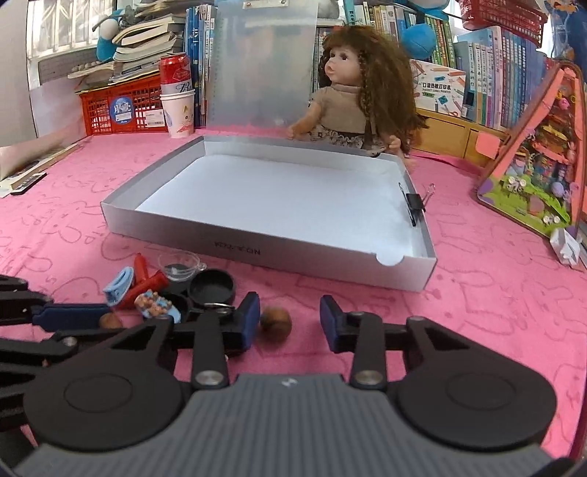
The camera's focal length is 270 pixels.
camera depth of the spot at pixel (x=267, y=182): 33.5 cm.
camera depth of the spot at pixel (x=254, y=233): 19.4 cm.
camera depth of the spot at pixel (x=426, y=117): 44.4 cm.
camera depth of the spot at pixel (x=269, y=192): 31.4 cm.
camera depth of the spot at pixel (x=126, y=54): 47.4 cm.
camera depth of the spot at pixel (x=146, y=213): 20.9 cm.
